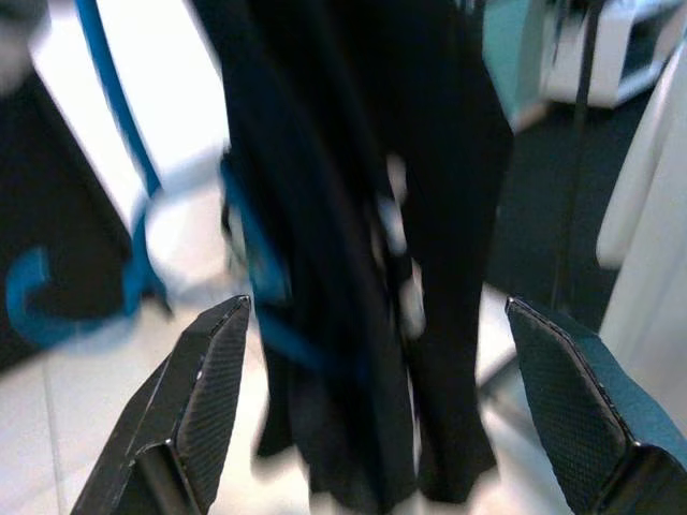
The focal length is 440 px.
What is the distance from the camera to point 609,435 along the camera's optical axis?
0.07m

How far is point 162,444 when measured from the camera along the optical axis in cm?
6.7

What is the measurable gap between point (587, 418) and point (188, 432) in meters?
0.07

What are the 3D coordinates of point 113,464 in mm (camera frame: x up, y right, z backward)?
(-33, -35, -66)

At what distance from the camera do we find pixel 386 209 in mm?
150

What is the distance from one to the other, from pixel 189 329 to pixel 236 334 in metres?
0.01

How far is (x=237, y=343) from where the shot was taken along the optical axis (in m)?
0.10

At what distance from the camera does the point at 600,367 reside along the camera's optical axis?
83 mm

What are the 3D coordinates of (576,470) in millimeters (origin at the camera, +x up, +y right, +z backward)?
(-42, 44, -82)

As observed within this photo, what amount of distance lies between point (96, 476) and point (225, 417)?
0.086 feet

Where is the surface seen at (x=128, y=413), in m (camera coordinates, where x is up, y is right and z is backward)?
(-0.028, -0.037, -0.073)

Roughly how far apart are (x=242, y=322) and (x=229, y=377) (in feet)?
0.05

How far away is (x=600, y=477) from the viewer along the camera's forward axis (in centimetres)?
7.4

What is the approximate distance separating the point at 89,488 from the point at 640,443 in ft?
0.28

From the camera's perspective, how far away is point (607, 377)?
80mm

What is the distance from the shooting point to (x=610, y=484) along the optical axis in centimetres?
7.1

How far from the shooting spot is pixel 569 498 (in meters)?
0.08
